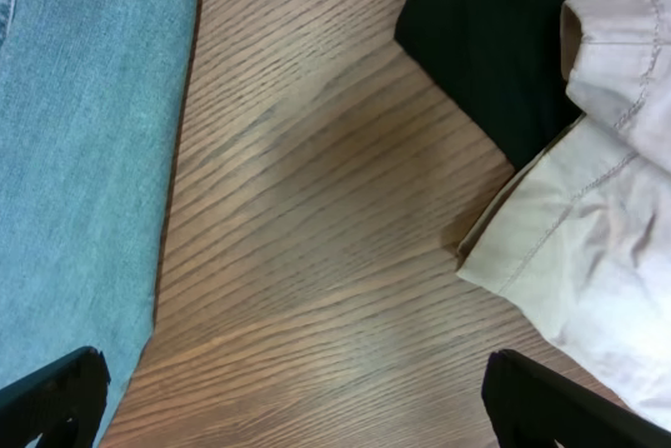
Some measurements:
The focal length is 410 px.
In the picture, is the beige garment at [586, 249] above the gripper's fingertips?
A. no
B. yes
B
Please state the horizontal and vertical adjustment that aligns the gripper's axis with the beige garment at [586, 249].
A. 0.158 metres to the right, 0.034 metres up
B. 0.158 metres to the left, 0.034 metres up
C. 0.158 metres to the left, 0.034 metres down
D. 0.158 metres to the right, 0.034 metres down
D
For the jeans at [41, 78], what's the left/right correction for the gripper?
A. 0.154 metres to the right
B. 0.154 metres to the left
B
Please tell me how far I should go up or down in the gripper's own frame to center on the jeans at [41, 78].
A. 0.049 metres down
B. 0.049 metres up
B
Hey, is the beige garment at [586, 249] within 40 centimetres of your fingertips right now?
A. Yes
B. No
A
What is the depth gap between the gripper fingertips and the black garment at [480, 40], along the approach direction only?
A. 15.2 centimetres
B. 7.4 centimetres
A
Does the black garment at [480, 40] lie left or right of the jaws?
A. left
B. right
B
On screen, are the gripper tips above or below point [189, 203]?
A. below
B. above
A
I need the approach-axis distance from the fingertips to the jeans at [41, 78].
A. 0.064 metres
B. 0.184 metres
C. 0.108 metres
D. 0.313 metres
B
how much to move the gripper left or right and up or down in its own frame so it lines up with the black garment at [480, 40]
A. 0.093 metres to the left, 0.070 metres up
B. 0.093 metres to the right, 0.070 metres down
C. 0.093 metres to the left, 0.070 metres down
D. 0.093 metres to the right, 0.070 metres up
D
